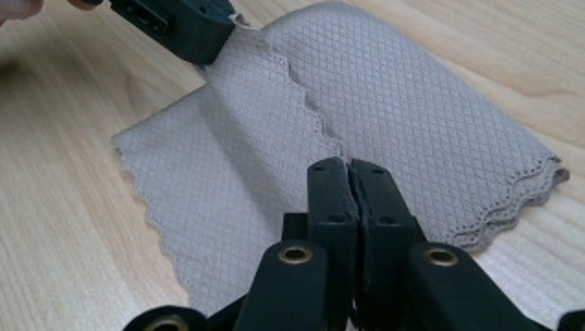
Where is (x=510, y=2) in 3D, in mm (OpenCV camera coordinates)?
(106, -79, 190)

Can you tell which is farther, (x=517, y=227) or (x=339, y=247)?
(x=517, y=227)

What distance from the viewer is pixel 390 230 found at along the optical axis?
7.5 cm

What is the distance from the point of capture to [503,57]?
0.559 ft

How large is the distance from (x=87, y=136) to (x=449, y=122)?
0.511 feet

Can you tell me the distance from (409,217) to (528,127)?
101 mm

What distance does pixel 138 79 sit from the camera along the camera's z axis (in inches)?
8.01

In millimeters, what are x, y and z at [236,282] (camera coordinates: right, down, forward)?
(-17, 35, 120)

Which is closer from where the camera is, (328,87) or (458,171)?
(458,171)

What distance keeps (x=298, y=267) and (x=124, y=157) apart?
0.130 metres

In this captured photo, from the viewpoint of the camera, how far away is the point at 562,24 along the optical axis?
0.577 feet

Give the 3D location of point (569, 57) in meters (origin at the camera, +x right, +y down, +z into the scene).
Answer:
(0.117, -0.046, 0.164)

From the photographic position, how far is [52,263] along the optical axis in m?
0.151

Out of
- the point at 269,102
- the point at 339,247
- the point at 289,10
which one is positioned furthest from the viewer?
the point at 289,10

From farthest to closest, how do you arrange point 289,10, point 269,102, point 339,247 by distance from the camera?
point 289,10
point 269,102
point 339,247

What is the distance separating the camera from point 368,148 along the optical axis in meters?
0.140

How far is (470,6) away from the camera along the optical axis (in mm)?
193

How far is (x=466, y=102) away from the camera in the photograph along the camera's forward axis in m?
0.143

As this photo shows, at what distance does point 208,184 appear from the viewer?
0.508ft

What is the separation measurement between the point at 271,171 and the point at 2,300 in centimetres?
10.8

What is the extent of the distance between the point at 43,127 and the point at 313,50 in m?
0.133

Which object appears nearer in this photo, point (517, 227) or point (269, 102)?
point (517, 227)

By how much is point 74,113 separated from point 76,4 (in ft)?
0.193
